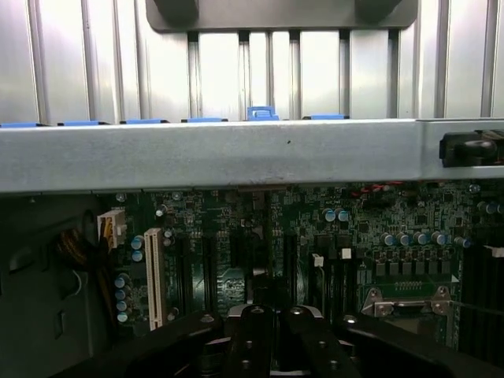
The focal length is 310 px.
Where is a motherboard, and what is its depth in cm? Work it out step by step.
Position in the image: (375, 250)
Endpoints: (115, 267), (462, 264)
Size in pixels = √((462 − 115)² + (267 − 264)²) = 347 px
Physical size ≈ 27.2 cm
Distance = focal length × physical size ÷ size in pixels = 310 × 27.2 ÷ 347 = 24.3 cm
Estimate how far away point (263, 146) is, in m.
0.082
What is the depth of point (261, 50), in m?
0.243
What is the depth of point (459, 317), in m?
0.248
